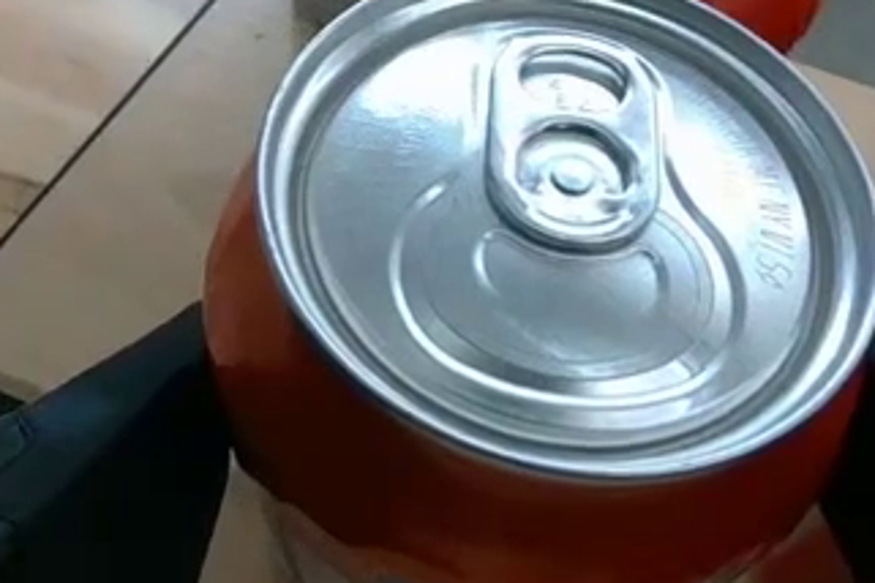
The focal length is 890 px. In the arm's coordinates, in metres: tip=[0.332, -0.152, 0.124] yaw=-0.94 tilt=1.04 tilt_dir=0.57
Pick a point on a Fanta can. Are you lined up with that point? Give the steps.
Fanta can: at (535, 341)
Going straight down, the gripper lands at: (537, 348)
Offset right in the picture ~ -0.007 m
Offset up in the picture ~ -0.018 m
Picture right, in the arm's axes = (cos(yaw), sin(yaw)) = (cos(-0.94), sin(-0.94)) = (0.590, -0.808)
Picture up, in the arm's axes = (-sin(yaw), cos(yaw)) = (0.808, 0.590)
Move = offset right * picture right + offset up * picture up = -0.007 * (0.590, -0.808) + (-0.018) * (0.808, 0.590) = (-0.019, -0.005) m
New position = tip + move = (0.332, -0.152) + (-0.019, -0.005) = (0.313, -0.157) m
Length of the move = sqrt((-0.019)**2 + (-0.005)**2) = 0.01965 m
Lined up (within 0.02 m)? 0.01965 < 0.02, so yes
